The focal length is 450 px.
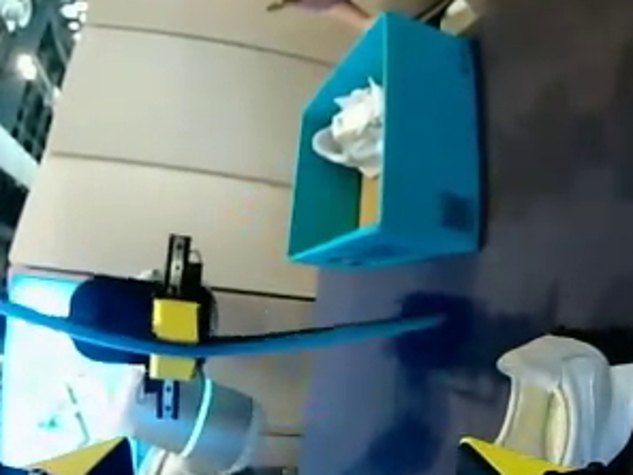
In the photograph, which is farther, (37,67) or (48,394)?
(37,67)

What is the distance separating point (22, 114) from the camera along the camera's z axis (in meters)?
5.311

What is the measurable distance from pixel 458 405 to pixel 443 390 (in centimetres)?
3.9

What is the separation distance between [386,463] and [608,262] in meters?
0.468

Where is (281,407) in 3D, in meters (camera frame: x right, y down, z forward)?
(-0.181, 0.887, 2.235)

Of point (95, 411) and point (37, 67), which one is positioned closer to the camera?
point (95, 411)

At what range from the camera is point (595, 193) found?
1.194 feet

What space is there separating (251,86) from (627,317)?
2.411 metres

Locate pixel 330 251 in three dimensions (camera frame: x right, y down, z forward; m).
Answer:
(0.020, 0.020, 0.643)

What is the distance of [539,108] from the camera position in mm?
447

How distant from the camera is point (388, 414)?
66.0cm

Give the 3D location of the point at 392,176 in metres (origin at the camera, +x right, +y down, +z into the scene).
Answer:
(0.084, -0.068, 0.491)

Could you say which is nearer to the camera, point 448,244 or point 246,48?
point 448,244

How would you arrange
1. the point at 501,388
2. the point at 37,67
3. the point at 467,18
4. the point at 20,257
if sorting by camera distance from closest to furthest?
the point at 501,388
the point at 467,18
the point at 20,257
the point at 37,67

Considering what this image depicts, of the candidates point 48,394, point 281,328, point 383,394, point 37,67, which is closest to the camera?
point 383,394

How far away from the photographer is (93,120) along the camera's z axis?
2144 millimetres

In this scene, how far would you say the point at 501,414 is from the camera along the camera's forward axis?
43.1cm

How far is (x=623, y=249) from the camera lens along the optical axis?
32.5 cm

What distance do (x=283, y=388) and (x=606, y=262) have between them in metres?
2.062

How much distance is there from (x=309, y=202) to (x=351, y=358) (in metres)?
0.305

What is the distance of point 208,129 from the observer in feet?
7.696

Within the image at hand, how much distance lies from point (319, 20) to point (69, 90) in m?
1.499

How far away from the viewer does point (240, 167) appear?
2381mm
